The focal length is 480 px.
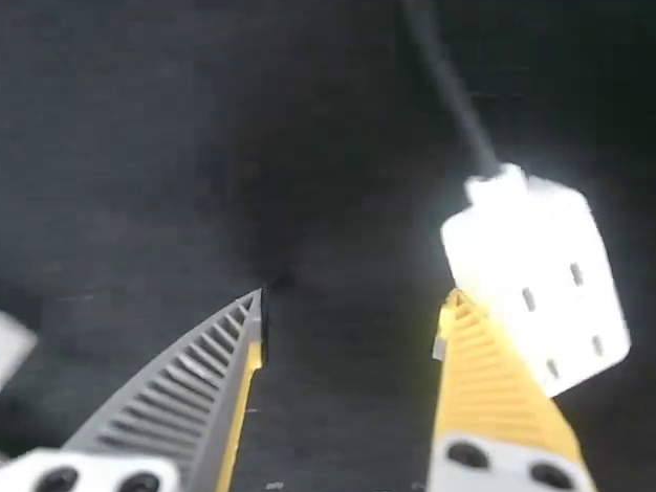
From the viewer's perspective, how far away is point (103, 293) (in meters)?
0.125

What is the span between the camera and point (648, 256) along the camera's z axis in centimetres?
12.9

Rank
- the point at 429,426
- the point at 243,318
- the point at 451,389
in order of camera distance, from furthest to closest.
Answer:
the point at 429,426, the point at 243,318, the point at 451,389

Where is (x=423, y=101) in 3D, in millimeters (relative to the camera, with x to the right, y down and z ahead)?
(22, -33, 108)

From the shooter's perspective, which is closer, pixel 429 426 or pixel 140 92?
pixel 140 92

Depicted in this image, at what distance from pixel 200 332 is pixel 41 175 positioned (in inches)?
2.10

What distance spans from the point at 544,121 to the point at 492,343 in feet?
0.172

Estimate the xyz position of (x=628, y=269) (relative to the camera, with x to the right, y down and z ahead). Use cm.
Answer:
(8.0, 0.6, 13.0)

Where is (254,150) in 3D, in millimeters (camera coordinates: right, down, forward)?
(-17, -22, 111)

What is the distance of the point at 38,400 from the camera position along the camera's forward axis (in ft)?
0.454

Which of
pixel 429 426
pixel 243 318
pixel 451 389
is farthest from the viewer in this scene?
pixel 429 426

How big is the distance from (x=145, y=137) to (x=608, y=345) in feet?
0.401

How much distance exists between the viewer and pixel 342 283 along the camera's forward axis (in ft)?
0.419

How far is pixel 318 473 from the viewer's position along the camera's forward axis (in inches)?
6.18

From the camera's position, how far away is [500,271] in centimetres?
11.0

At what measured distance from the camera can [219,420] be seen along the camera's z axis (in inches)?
3.45

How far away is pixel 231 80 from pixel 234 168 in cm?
2.0

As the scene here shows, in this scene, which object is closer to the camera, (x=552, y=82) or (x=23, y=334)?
(x=552, y=82)

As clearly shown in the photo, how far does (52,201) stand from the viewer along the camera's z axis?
0.373ft

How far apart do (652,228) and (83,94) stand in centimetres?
14.2

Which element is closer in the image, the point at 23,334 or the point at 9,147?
the point at 9,147

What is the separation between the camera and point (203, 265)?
123 millimetres

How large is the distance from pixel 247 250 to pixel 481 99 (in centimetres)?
6.6
